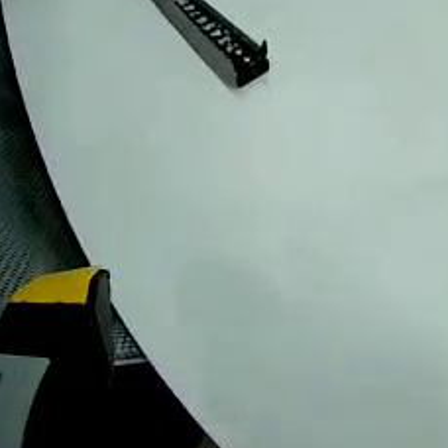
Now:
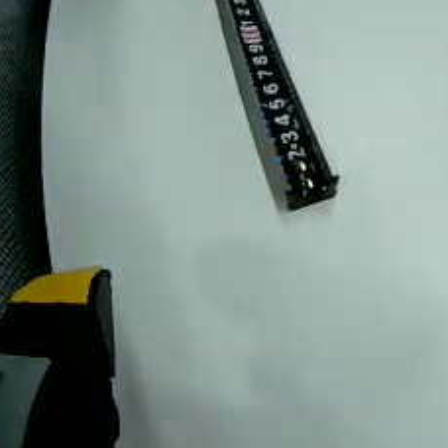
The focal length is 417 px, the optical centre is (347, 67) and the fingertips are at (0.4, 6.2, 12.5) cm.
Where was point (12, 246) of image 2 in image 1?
[12, 202]
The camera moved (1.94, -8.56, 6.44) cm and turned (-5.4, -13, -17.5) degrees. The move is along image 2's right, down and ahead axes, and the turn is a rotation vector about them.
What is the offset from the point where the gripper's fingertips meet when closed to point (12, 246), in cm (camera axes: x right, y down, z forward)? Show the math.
In image 1: (12, 202)
Lens distortion: too large to triangulate
Depth by eye: about 14.7 cm
Right of the camera: about -17.2 cm
Down from the camera: about 9.2 cm
Offset = (right, down, depth) - fingertips = (-17.2, 9.2, 14.7) - (0.4, 6.2, 12.5) = (-17.6, 3.0, 2.2) cm
Is that point where the fingertips would close? no
